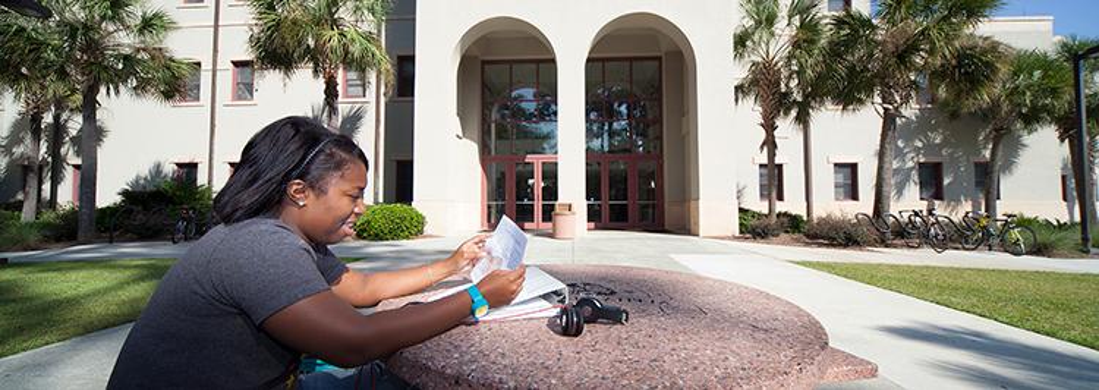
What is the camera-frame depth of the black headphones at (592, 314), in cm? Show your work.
Opposite edges: (555, 329), (627, 310)
Real size across the view: about 23.3 cm
Apparent size = sqrt((627 - 555)^2 + (329 - 310)^2) = 74 px
Focal length: about 460 px
Distance from the camera = focal length * real size / apparent size = 460 * 23.3 / 74 = 144.8 cm
